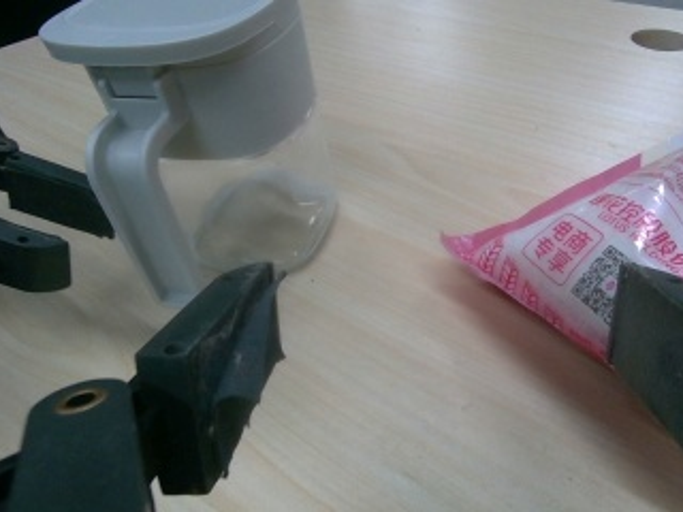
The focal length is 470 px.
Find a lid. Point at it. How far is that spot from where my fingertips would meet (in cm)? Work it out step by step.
Where the fingertips would meet: at (437, 283), depth ≈ 11.2 cm
Lid: at (107, 33), depth ≈ 15.0 cm
Ahead = object depth - fingertip depth = 15.0 - 11.2 = 3.8 cm
Right of the fingertips ≈ -10.5 cm
Down from the fingertips ≈ -7.9 cm
Straight-line distance = √(ahead² + right² + down²) = √(3.8² + (-10.5)² + (-7.9)²) = 13.7 cm
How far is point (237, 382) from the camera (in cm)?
7.3
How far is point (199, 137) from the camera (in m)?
0.179
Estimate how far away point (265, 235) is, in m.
0.248
